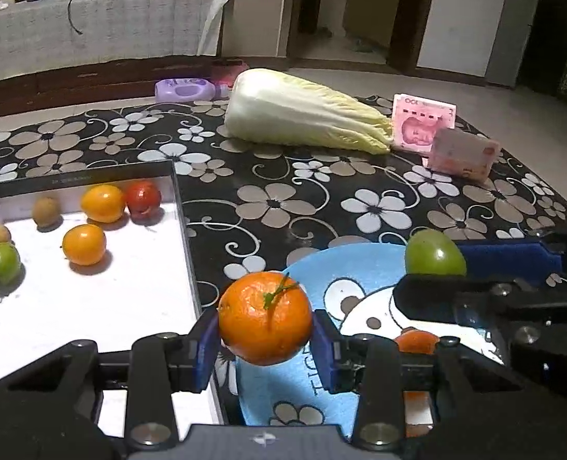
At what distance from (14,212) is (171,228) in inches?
5.94

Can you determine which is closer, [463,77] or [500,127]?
[500,127]

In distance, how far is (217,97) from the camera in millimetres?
1664

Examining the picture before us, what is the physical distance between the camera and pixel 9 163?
1.204ft

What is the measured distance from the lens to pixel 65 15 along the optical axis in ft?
4.106

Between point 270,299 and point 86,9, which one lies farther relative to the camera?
point 86,9

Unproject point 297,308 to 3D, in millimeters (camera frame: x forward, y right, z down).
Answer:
(148, 6, 30)

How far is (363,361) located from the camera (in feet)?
0.363

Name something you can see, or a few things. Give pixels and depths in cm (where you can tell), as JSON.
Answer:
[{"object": "mandarin", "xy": [265, 324], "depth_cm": 14.1}, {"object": "box", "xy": [179, 235]}, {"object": "blue plate", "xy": [267, 400], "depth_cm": 19.8}]

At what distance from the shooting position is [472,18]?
239.9 cm

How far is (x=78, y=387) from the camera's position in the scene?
0.071 metres

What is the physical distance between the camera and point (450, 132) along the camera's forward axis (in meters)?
0.423

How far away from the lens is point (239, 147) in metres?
0.442

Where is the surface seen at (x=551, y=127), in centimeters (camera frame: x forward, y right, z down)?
(244.7, 213.0, -80.4)

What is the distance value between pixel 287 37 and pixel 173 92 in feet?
3.040

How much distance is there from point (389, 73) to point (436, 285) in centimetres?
277.7

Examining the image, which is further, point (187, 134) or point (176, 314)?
point (187, 134)

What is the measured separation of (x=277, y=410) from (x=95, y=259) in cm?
16.6
